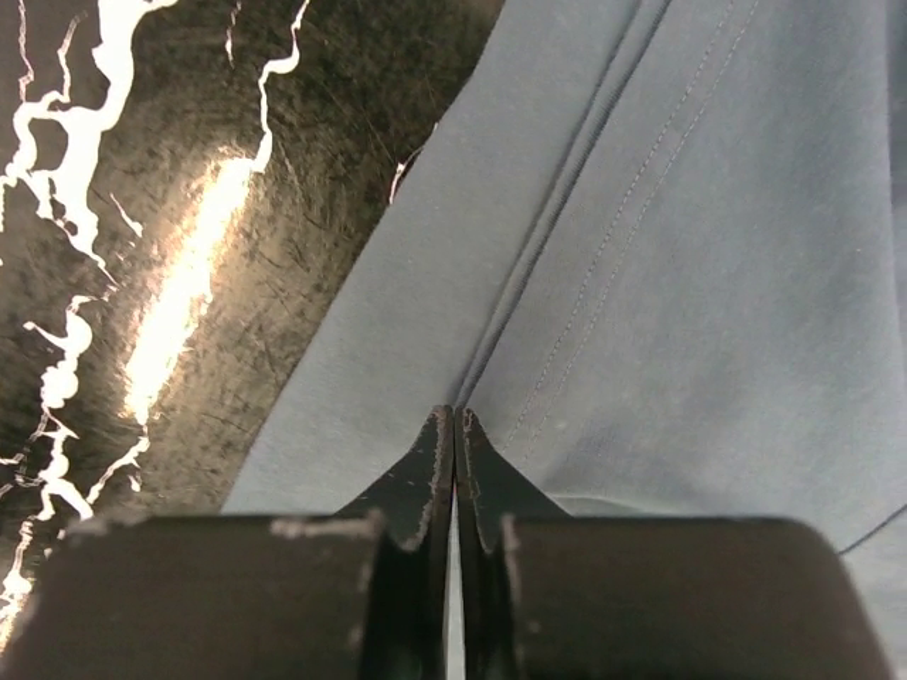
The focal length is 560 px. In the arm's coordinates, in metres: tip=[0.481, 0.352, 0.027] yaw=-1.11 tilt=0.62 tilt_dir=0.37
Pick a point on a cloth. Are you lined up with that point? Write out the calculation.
Cloth: pixel (638, 251)
Going straight down, the gripper lands at: (451, 409)
Error right in the image ≈ 0.048 m
Error up in the image ≈ 0.043 m
Image right, in the arm's axes = (cos(yaw), sin(yaw)) = (cos(-1.11), sin(-1.11)) = (0.445, -0.896)
Image up, in the arm's axes = (-sin(yaw), cos(yaw)) = (0.896, 0.445)
Move = error right × image right + error up × image up = 0.048 × (0.445, -0.896) + 0.043 × (0.896, 0.445) = (0.060, -0.024) m
New position = tip + move = (0.481, 0.352) + (0.060, -0.024) = (0.541, 0.328) m
Distance to move = √(0.060² + (-0.024)²) = 0.065 m
Lined up (within 0.02 m)? 0.065 ≥ 0.02, so no
